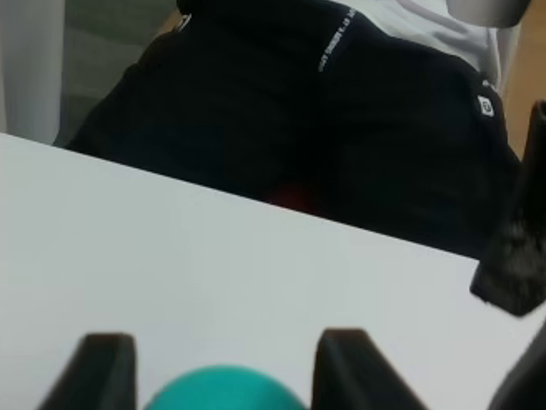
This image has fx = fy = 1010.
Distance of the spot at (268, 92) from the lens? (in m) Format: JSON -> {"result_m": 0.922}
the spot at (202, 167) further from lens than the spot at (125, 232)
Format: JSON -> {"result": true}
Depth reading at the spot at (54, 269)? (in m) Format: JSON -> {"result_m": 0.593}
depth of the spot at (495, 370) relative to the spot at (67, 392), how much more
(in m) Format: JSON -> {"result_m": 0.471}
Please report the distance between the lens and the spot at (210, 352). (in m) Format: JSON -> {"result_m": 0.557}
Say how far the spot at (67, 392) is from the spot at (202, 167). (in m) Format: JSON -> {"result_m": 0.771}
